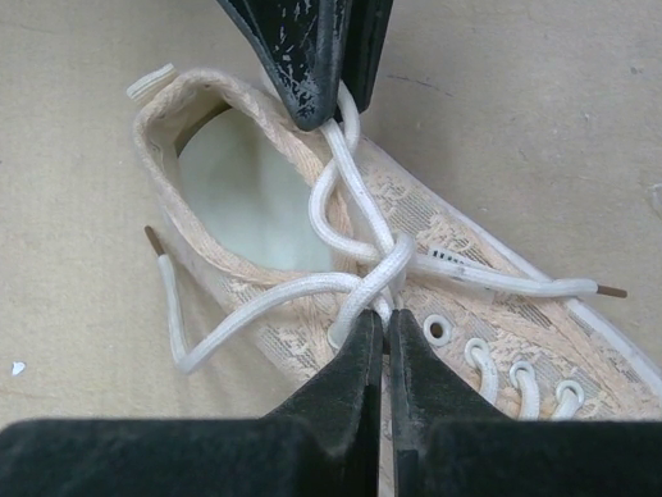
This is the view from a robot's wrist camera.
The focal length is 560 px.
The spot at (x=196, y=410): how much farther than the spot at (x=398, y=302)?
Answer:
Approximately 7.3 centimetres.
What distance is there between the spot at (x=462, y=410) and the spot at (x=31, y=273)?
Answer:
Approximately 22.8 centimetres.
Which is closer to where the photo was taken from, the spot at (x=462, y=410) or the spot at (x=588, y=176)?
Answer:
The spot at (x=462, y=410).
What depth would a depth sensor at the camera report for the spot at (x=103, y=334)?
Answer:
Approximately 24.1 centimetres.
